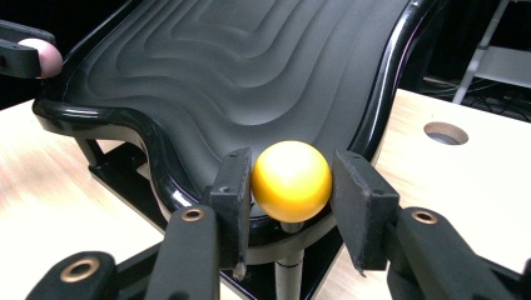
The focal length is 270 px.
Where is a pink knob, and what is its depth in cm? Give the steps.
Location: (48, 58)
Edge pixels: (35, 39), (54, 75)
Size in the image = sqrt((54 - 35)**2 + (75 - 39)**2) = 41 px
Real size ~ 3.2 cm
Distance = focal length * real size / size in the image = 270 * 3.2 / 41 = 21.1 cm
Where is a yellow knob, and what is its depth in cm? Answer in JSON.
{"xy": [291, 181], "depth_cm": 8.6}
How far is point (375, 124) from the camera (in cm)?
13.7
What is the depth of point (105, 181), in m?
0.28
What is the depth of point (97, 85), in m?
0.23
